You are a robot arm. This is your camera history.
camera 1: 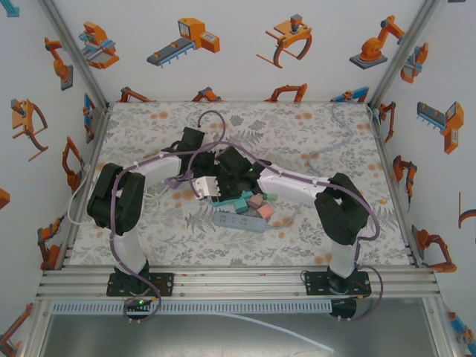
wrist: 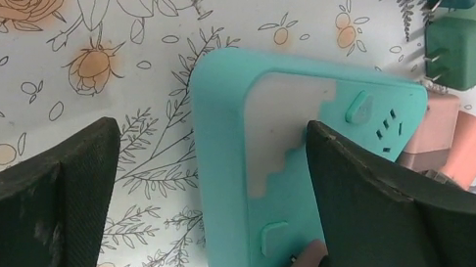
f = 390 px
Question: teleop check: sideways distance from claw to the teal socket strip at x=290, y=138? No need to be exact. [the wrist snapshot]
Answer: right 31 mm

